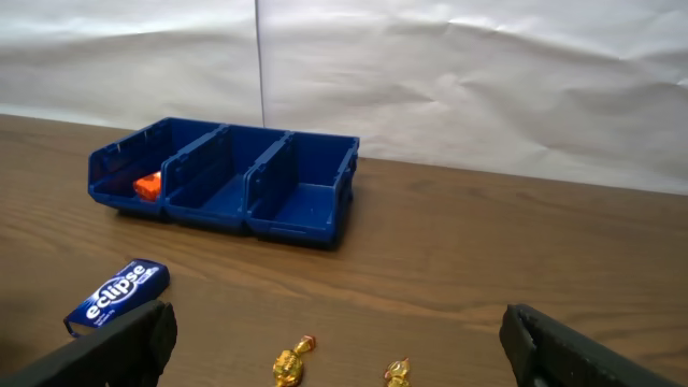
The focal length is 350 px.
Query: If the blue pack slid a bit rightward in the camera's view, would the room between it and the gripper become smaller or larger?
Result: smaller
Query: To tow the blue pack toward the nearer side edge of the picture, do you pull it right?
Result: no
